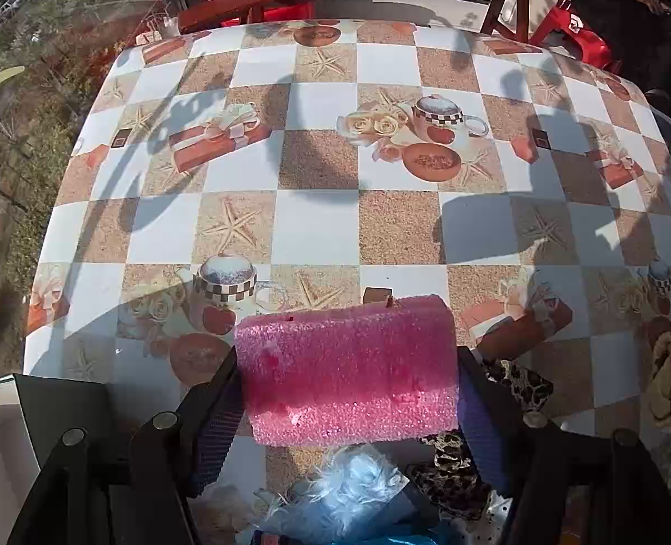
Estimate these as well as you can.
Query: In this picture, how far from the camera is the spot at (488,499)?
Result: approx. 0.157 metres
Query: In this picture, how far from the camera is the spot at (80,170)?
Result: approx. 0.280 metres
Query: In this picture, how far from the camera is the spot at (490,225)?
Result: approx. 0.257 metres
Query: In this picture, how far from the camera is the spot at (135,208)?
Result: approx. 0.266 metres
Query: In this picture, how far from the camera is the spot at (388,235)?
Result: approx. 0.255 metres
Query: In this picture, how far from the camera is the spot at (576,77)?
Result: approx. 0.308 metres
